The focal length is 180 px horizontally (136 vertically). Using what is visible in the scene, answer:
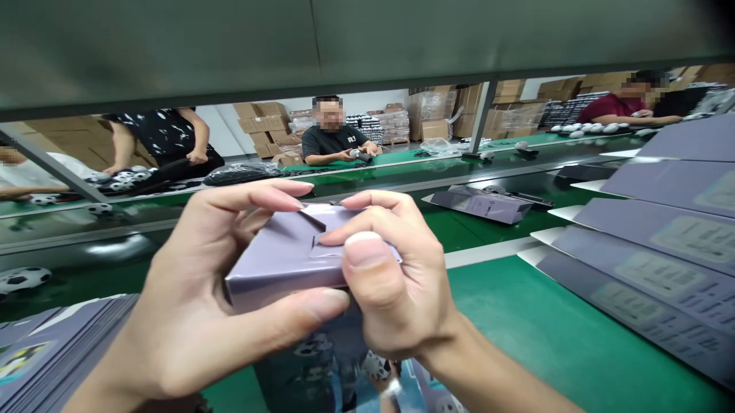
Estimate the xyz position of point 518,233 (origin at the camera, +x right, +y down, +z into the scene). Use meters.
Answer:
(0.345, 0.096, 0.425)

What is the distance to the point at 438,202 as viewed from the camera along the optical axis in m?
0.56

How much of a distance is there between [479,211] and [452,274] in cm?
24.6

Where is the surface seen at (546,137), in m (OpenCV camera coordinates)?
(1.559, -0.788, 1.603)

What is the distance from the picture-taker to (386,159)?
1.23 metres

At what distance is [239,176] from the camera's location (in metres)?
0.98

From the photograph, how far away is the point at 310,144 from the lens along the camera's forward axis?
119.3cm

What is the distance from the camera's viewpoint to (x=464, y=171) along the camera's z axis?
1.22 meters

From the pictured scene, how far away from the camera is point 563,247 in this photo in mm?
293

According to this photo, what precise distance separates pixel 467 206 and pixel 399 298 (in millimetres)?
501

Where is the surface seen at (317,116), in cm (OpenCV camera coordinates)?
(-34.4, -70.5, 109.2)

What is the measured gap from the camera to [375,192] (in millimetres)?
125

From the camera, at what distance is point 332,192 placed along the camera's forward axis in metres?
1.54

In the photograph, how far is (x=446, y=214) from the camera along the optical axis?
1.680 feet
